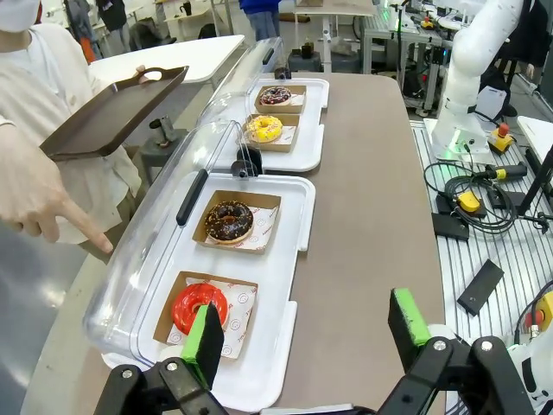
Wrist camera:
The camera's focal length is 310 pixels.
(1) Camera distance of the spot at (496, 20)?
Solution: 53.9 centimetres
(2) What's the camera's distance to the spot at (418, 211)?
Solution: 59.5 centimetres
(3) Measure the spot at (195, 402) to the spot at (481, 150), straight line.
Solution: 110.2 centimetres
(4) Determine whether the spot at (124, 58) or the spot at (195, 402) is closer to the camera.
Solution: The spot at (195, 402)
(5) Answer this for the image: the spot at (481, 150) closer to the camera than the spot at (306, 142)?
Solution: No
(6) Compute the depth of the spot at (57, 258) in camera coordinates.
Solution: 170.4 centimetres
